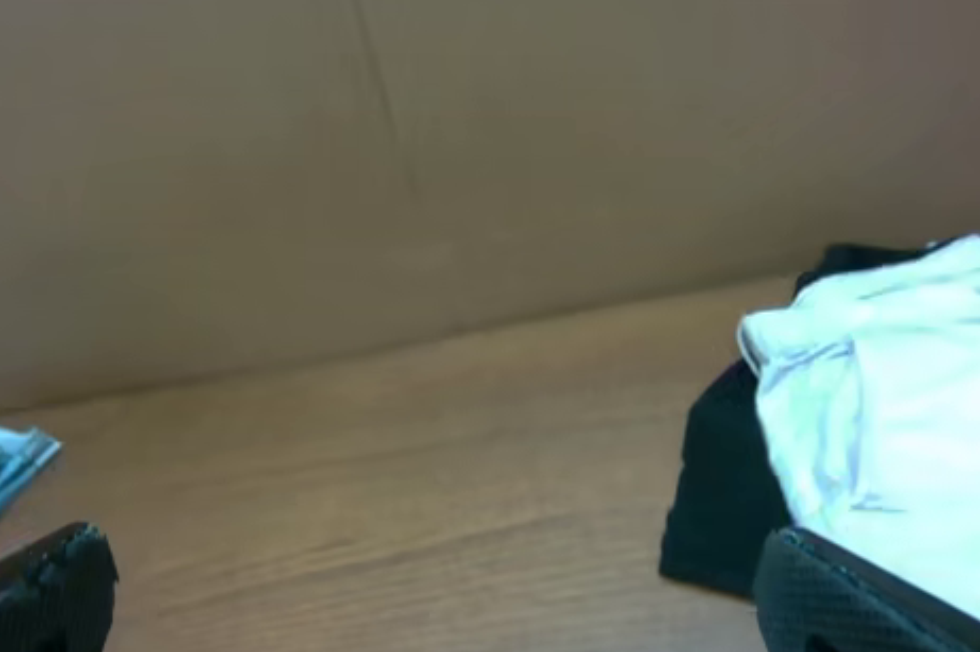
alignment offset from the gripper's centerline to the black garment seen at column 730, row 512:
right 18.8cm, then down 22.9cm
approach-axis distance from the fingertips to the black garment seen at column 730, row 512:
27.6cm
